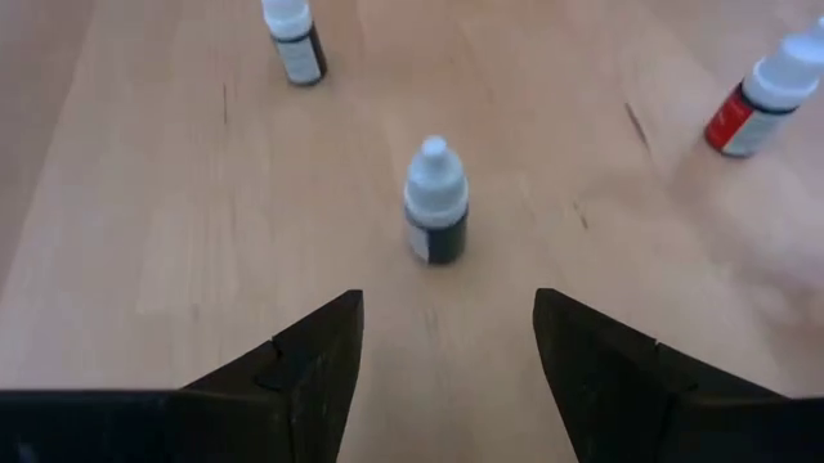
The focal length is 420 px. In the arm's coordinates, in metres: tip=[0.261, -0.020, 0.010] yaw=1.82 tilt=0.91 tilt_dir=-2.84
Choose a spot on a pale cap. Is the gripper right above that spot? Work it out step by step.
Pale cap: pixel (435, 205)
Spot straight below the gripper: (453, 333)
Gap right in the image ~ -0.004 m
Gap up in the image ~ 0.025 m
Image right, in the arm's axes = (cos(yaw), sin(yaw)) = (cos(1.82), sin(1.82)) = (-0.247, 0.969)
Image up, in the arm's axes = (-sin(yaw), cos(yaw)) = (-0.969, -0.247)
Move = gap right * image right + gap up * image up = -0.004 * (-0.247, 0.969) + 0.025 * (-0.969, -0.247) = (-0.023, -0.010) m
Target = tip + move = (0.261, -0.020) + (-0.023, -0.010) = (0.238, -0.030) m
Length of the move = sqrt((-0.023)**2 + (-0.010)**2) = 0.025 m
Lined up (within 0.02 m)? 0.025 >= 0.02, so no
